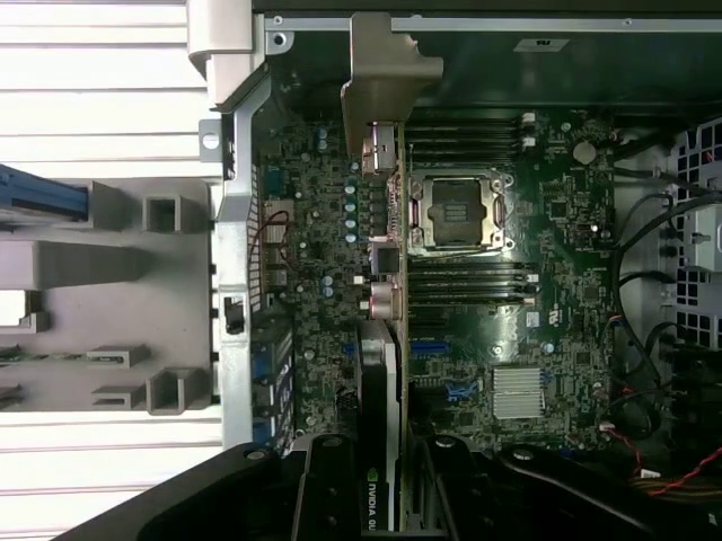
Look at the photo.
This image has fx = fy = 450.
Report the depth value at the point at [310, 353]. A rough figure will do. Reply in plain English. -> About 387 millimeters from the camera.
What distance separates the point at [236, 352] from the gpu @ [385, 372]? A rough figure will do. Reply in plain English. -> Best guess: 126 millimeters.
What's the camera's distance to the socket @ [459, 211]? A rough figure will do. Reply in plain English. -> It's about 384 millimeters away.
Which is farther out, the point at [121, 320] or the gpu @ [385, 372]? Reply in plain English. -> The farther one is the point at [121, 320].
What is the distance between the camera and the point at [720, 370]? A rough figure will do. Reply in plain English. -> Approximately 320 millimeters.
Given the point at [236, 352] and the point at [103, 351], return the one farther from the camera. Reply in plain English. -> It would be the point at [103, 351].
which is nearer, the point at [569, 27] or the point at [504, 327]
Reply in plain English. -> The point at [569, 27] is nearer the lens.
